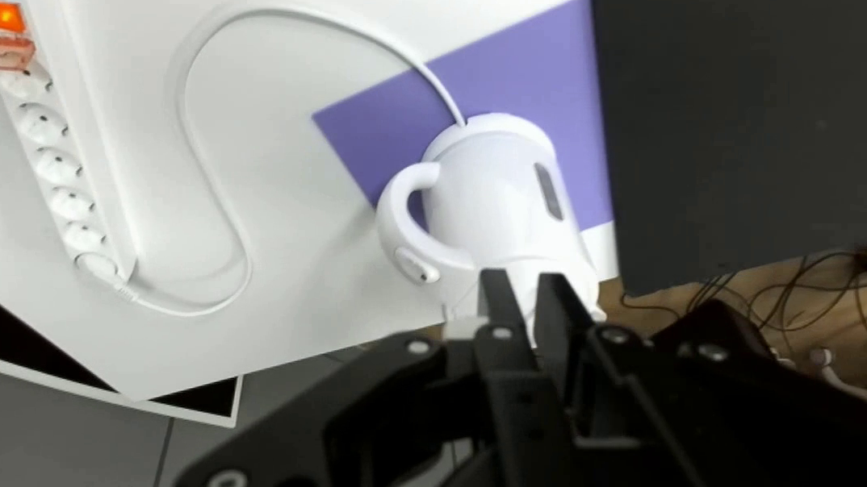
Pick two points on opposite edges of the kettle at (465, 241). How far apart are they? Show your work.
Physical span ~ 14.9 cm
Edge pixels: (395, 265), (570, 206)
Apparent span = sqrt((570 - 395)**2 + (265 - 206)**2) = 185 px
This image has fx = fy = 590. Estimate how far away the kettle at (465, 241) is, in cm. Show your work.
Depth = focal length * physical span / apparent span = 590 * 14.9 / 185 = 47.5 cm
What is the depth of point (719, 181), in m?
0.611
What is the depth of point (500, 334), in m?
0.128
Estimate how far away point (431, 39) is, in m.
0.491
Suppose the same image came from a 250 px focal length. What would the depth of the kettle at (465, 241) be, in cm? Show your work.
Depth = focal length * physical span / apparent span = 250 * 14.9 / 185 = 20.1 cm
